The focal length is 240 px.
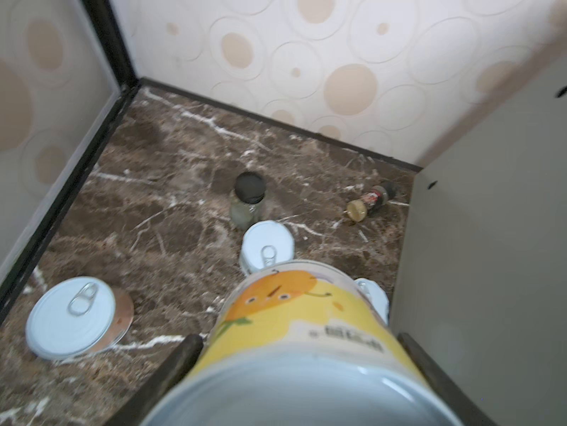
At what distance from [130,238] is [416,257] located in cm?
46.4

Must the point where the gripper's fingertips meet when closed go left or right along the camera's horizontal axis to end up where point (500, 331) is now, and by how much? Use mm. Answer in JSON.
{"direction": "right", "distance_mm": 209}

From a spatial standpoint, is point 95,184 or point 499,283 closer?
point 499,283

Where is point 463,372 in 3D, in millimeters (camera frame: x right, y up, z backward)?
(190, -157, -238)

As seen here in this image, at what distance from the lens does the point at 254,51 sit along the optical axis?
43.4 cm

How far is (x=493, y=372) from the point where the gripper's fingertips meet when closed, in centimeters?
24.4

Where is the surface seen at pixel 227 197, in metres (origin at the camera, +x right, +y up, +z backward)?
(-0.097, 0.026, -0.427)

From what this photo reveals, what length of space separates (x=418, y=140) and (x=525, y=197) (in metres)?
0.31

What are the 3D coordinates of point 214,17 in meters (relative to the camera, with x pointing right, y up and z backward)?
(-0.112, 0.299, -0.398)

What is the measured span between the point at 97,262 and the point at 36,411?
156mm

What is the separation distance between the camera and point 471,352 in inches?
9.43

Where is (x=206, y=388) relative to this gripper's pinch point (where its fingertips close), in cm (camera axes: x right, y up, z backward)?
(-2.2, 1.5, 4.1)

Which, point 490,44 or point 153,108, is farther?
point 153,108

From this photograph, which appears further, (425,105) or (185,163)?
(425,105)

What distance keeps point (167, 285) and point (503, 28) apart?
611mm

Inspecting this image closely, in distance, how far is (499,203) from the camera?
0.946ft

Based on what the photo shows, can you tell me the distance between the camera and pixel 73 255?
0.34m

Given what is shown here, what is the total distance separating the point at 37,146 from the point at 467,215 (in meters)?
0.64

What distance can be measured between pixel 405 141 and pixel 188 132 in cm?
47.4

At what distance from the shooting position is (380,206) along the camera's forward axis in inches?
18.21

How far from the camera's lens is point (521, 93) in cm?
33.4

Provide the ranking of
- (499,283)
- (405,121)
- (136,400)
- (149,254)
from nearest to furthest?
1. (136,400)
2. (499,283)
3. (149,254)
4. (405,121)

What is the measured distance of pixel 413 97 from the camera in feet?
1.49

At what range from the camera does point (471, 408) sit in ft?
0.19

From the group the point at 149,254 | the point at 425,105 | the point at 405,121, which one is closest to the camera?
the point at 149,254

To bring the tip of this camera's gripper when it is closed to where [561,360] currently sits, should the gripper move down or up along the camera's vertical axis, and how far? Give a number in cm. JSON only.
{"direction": "down", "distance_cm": 5.5}

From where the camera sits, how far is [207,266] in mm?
375
